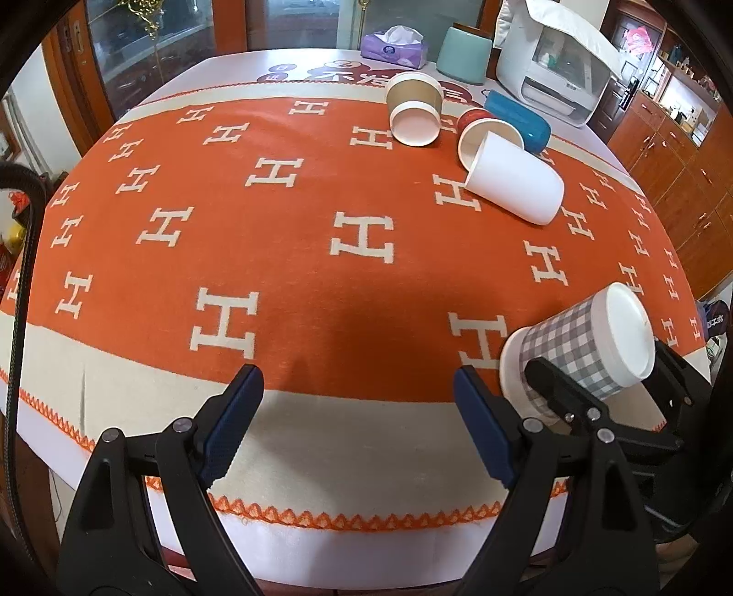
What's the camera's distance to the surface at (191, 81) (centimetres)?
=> roughly 39.0 centimeters
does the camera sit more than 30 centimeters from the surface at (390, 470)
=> no
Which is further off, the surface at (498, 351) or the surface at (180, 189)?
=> the surface at (180, 189)
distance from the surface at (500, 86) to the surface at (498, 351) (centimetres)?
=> roughly 70.0 centimeters
